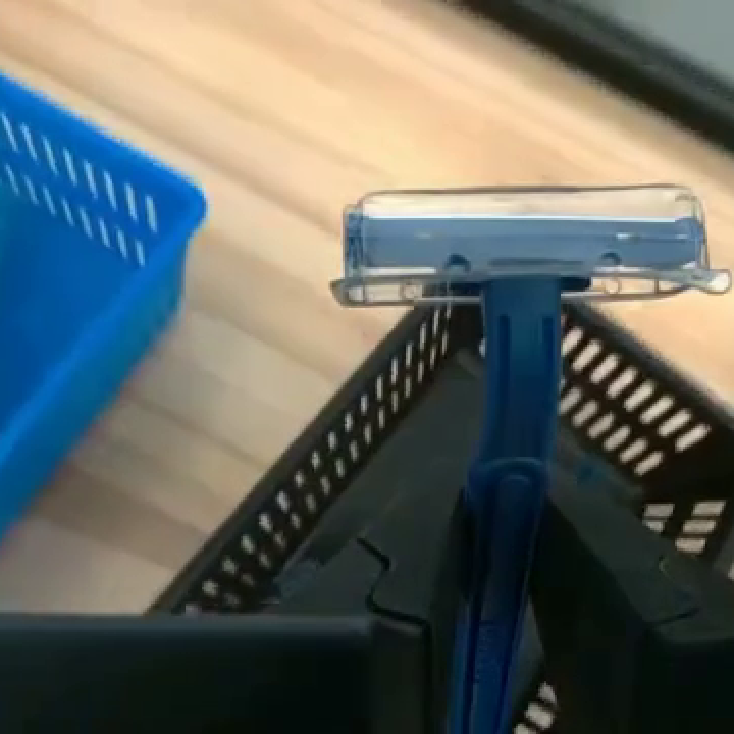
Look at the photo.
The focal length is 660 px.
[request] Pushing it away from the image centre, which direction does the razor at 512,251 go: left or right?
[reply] right
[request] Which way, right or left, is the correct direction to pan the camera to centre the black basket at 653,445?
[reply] right
